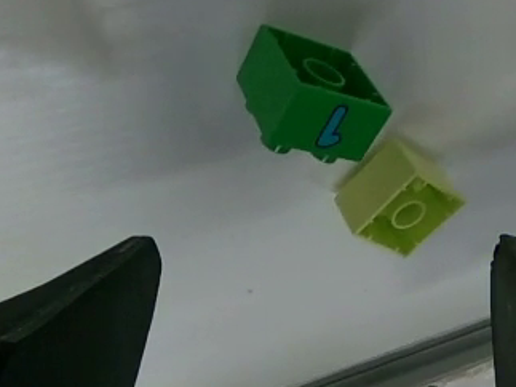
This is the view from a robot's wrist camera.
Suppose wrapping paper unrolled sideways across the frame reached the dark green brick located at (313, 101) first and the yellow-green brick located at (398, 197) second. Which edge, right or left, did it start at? left
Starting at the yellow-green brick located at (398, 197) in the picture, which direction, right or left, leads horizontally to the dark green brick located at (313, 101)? left
